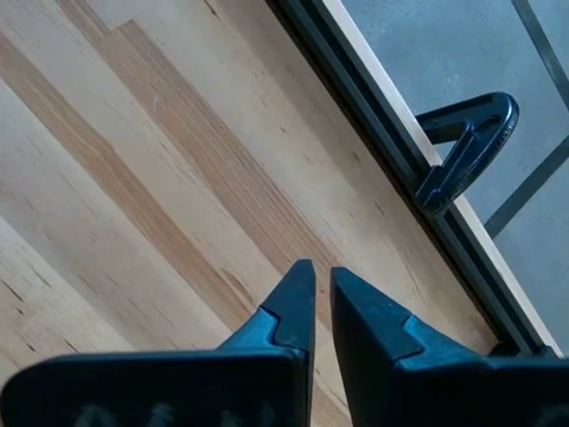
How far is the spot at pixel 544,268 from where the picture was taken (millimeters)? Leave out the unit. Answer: 1488
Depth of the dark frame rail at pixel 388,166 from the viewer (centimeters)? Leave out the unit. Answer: 25.7
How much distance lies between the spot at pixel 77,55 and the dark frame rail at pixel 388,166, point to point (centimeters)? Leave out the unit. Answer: 19.2
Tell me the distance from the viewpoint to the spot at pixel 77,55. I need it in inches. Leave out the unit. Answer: 7.9
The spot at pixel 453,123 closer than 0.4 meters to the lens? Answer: Yes.
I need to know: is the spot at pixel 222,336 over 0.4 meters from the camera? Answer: No.
